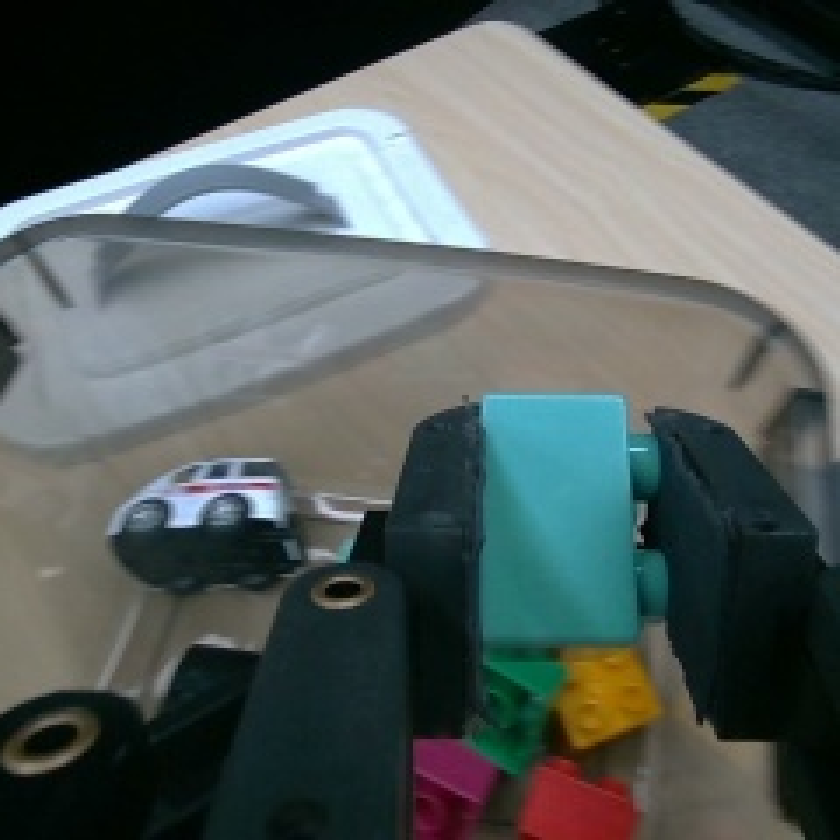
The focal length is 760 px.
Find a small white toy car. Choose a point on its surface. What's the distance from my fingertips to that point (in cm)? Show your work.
Where the fingertips would meet: pixel (562, 464), depth ≈ 11.2 cm
Small white toy car: pixel (201, 505), depth ≈ 26.1 cm
Ahead = object depth - fingertip depth = 26.1 - 11.2 = 14.9 cm
Right of the fingertips ≈ -11.2 cm
Down from the fingertips ≈ 2.3 cm
Straight-line distance = sqrt(ahead^2 + right^2 + down^2) = sqrt(14.9^2 + (-11.2)^2 + 2.3^2) = 18.8 cm
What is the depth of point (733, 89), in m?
1.528
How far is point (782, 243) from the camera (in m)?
0.405
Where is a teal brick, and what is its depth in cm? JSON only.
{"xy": [554, 516], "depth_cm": 9.5}
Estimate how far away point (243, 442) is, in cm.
33.0
